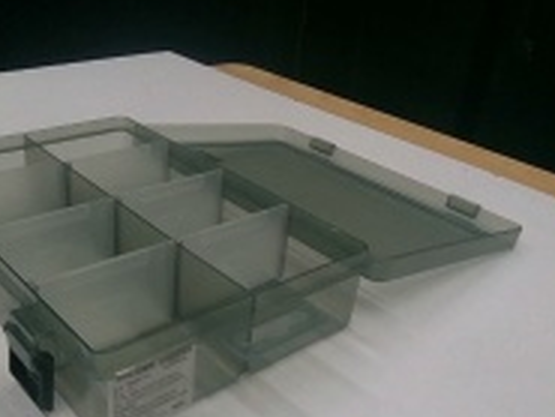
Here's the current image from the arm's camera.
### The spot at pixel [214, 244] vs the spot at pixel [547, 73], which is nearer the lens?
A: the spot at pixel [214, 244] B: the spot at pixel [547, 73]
A

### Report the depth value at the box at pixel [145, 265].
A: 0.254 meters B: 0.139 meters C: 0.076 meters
A

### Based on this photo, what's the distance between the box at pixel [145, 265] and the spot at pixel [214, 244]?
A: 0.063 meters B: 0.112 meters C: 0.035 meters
C

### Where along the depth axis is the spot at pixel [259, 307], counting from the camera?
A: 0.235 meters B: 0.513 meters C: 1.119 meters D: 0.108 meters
A

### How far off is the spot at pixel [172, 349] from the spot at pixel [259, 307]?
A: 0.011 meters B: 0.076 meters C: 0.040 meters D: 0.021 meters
C

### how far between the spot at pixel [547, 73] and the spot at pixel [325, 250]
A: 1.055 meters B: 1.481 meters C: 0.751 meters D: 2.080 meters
B

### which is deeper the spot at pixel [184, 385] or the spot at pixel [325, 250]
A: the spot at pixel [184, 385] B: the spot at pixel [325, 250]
B

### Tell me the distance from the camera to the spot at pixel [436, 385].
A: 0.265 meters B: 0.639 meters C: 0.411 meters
A

